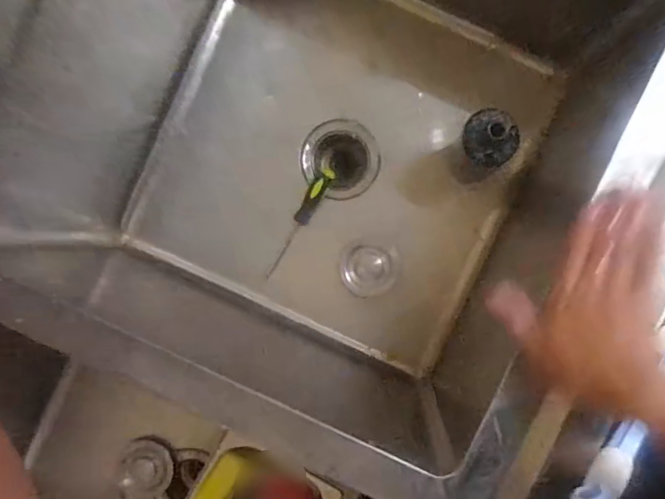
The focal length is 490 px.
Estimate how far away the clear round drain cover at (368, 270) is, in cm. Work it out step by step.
Edges: (339, 270), (398, 270)
True size ≈ 8.6 cm
Size in the image = 398 − 339 = 59 px
Depth = focal length × true size / size in the image = 490 × 8.6 / 59 = 71.4 cm
